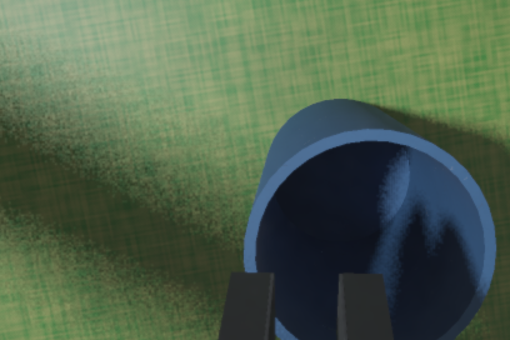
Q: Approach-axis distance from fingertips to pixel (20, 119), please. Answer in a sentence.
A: Pixel (20, 119) is 4.6 inches ahead.
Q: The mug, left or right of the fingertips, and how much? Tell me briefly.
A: Looks like 1.0 inches to the right.
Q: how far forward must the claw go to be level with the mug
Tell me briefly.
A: 3.9 inches forward.
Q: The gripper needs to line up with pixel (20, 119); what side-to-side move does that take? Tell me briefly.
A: Should be 4.9 inches to the left.
